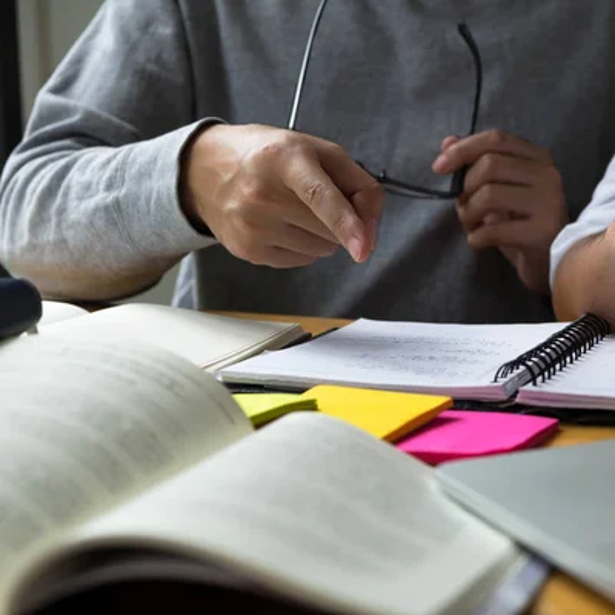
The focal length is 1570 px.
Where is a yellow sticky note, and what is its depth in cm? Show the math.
Location: (378, 408)
Edge pixels: (303, 394), (446, 408)
Size in the image = sqrt((446 - 303)**2 + (408 - 394)**2) = 144 px
Physical size ~ 7.4 cm
Depth = focal length * physical size / size in the image = 1570 * 7.4 / 144 = 80.7 cm
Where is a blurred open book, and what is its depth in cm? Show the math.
Location: (169, 329)
Edge pixels: (40, 320), (295, 339)
Size in the image = sqrt((295 - 40)**2 + (339 - 320)**2) = 256 px
Physical size ~ 15.8 cm
Depth = focal length * physical size / size in the image = 1570 * 15.8 / 256 = 96.9 cm
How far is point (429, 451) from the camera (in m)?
0.756
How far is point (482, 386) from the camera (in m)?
0.844
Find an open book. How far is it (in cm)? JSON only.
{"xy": [563, 366], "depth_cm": 89.3}
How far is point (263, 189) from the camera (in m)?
1.019
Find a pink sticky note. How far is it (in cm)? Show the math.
Location: (475, 435)
Edge pixels: (397, 445), (557, 425)
Size in the image = sqrt((557 - 397)**2 + (445 - 425)**2) = 161 px
Physical size ~ 8.0 cm
Depth = focal length * physical size / size in the image = 1570 * 8.0 / 161 = 78.0 cm
